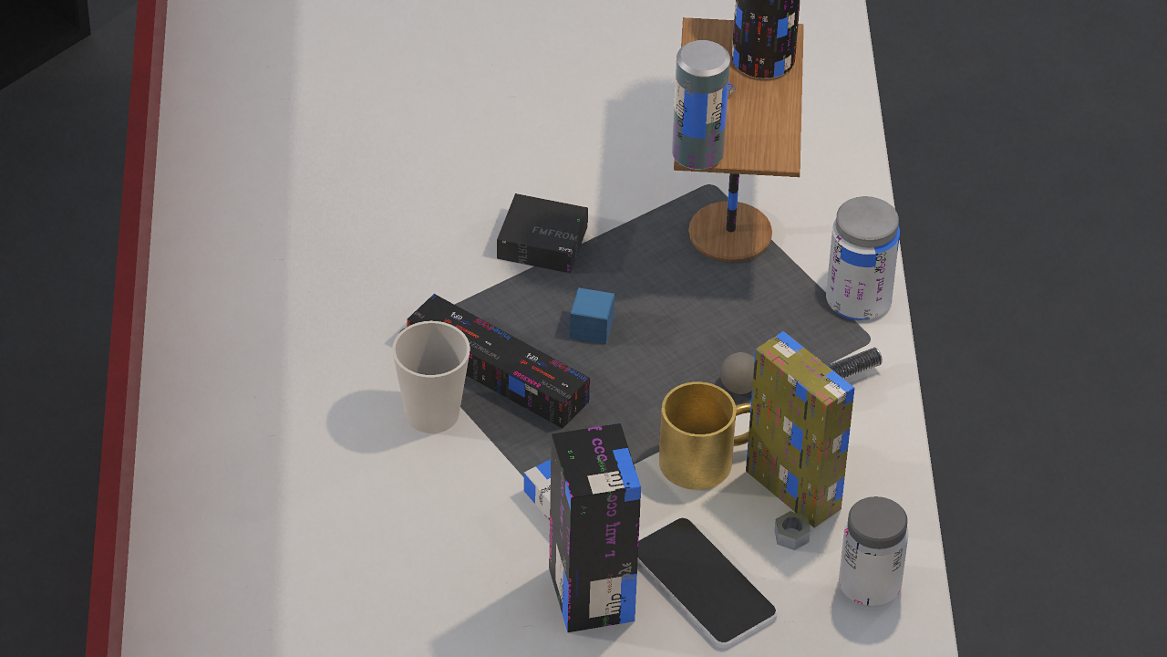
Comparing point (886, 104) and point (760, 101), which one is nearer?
point (760, 101)

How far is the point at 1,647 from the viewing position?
420.5 cm

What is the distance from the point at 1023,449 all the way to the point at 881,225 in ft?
3.206

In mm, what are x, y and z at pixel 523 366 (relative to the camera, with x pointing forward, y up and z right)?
(3526, -39, -61)

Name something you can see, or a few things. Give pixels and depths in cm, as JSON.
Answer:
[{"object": "mug", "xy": [698, 434], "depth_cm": 341.0}]

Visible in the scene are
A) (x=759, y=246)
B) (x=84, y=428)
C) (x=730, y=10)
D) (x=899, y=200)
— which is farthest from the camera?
(x=899, y=200)

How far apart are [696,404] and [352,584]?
39.5cm

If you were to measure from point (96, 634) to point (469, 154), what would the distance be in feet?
2.738

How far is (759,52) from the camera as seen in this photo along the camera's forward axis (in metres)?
3.555

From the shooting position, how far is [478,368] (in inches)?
139.58

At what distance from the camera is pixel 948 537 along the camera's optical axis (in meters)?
4.356

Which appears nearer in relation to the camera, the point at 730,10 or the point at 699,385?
the point at 699,385

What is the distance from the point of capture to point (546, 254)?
3.661 meters

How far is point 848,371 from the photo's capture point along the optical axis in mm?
3553

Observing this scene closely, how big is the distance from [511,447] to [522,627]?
0.762 ft

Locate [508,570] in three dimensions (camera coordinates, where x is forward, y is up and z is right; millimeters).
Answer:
(3389, -237, -74)

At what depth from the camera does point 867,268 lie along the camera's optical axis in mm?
3570

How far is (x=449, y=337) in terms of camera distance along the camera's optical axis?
3491 mm
